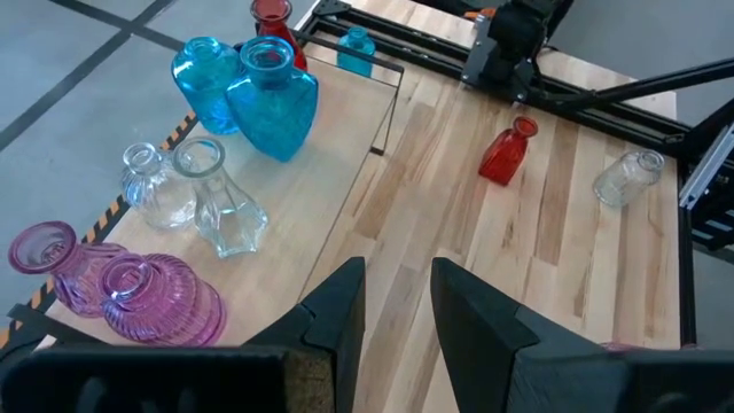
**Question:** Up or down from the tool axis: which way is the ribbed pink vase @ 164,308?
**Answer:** In the gripper's own frame, pointing straight at the ribbed pink vase @ 164,308 requires the gripper to move down.

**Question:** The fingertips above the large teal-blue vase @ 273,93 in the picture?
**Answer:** No.

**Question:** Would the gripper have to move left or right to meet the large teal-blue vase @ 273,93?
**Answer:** Left, judging by the image.

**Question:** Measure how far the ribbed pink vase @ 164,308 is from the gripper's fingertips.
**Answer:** 203 millimetres away.

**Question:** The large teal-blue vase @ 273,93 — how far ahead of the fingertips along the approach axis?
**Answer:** About 260 millimetres, forward only.

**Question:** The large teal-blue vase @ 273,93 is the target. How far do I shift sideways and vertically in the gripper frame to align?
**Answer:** The gripper should go 99 millimetres left and 39 millimetres up.

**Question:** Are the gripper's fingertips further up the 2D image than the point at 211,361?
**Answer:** Yes.

